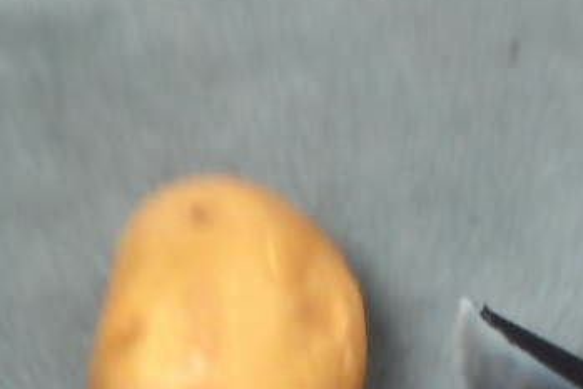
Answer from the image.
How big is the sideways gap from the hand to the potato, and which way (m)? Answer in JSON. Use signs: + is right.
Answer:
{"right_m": 0.003}
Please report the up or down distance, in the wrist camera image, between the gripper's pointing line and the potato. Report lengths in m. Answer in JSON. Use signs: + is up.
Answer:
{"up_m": -0.018}
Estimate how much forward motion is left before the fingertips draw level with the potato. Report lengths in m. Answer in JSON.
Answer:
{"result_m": 0.011}
